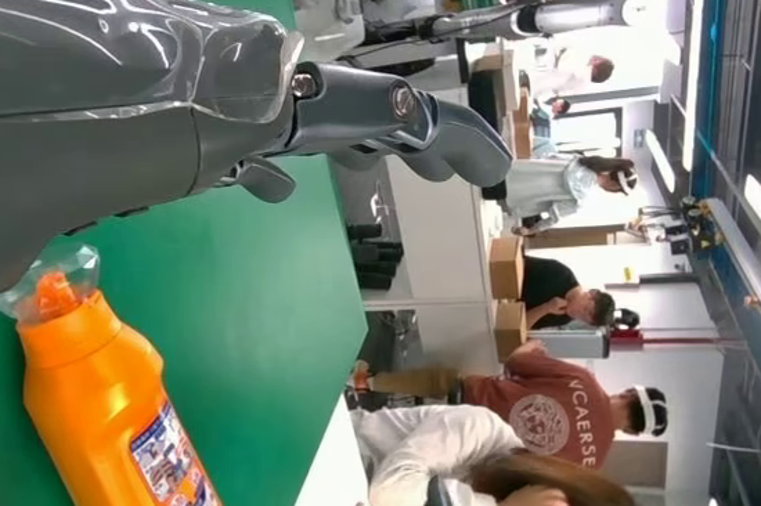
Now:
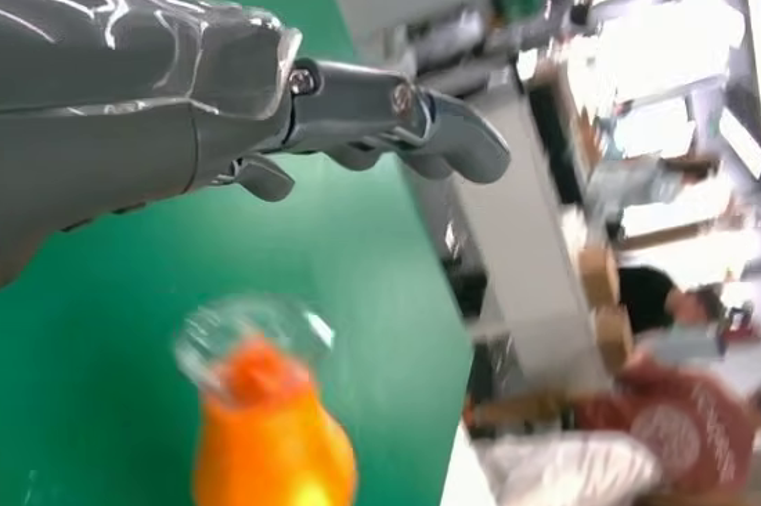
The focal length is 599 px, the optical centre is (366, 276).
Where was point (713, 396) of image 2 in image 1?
[588, 390]
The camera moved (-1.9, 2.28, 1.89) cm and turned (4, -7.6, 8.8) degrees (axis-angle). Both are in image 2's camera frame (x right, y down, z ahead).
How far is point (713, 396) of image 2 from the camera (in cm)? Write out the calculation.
In image 1: (588, 390)
Lens distortion: small
With the camera's turn undone = (588, 390) rotated by (-4, 7.6, -8.8) degrees = (707, 398)
Parallax in x = 707 − 713 = -6 px, too small to triangulate
Depth ≈ 215.5 cm
